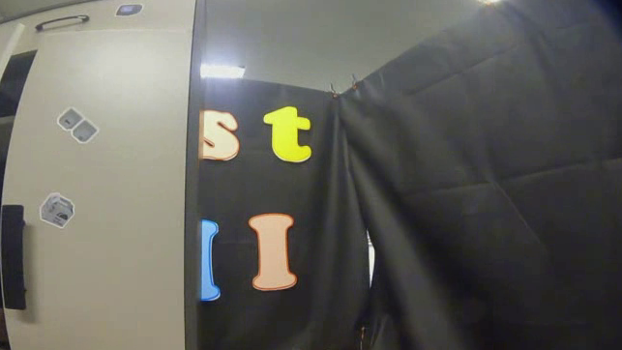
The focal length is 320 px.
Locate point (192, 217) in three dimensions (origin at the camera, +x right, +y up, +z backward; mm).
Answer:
(-147, -58, -357)

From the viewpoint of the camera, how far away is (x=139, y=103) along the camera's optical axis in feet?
1.139

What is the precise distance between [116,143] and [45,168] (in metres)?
0.094

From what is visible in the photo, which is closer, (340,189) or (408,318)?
(408,318)

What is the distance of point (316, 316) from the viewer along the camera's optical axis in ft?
3.555

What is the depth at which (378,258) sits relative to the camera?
1.081 m

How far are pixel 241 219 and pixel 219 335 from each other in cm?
49.4

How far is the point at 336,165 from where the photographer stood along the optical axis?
1335 millimetres

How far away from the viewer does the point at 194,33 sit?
17.70 inches

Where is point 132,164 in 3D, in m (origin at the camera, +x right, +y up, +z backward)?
(-0.210, 0.020, -0.323)

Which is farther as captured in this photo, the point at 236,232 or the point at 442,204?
the point at 236,232

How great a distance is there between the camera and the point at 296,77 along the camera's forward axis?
146.3 cm

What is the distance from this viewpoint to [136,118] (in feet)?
1.117

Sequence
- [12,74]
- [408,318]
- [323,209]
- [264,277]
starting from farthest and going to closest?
[323,209] → [264,277] → [408,318] → [12,74]

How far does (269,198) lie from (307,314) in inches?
20.85

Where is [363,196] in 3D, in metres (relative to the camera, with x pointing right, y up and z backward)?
(0.210, -0.091, -1.218)

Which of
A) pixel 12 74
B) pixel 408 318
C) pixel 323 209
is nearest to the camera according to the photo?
pixel 12 74

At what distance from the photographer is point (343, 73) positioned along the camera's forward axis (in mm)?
1481

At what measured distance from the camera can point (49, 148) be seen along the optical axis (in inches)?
10.28

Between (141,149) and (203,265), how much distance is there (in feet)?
2.540

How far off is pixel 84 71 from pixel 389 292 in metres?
1.087

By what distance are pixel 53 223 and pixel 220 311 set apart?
2.816 feet

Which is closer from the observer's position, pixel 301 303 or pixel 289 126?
pixel 301 303
